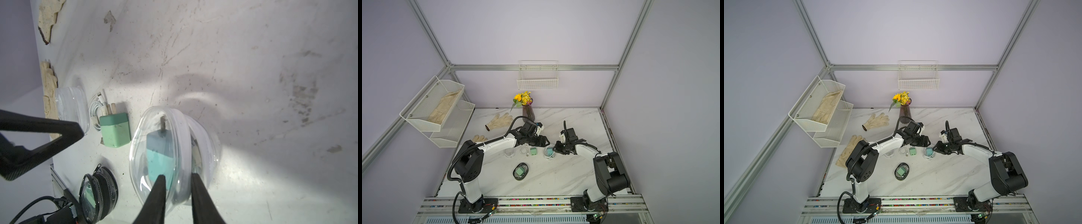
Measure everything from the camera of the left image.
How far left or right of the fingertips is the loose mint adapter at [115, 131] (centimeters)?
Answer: From here, 8.9 cm to the left.
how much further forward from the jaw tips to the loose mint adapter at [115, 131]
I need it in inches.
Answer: The loose mint adapter at [115, 131]: 3.3 in.
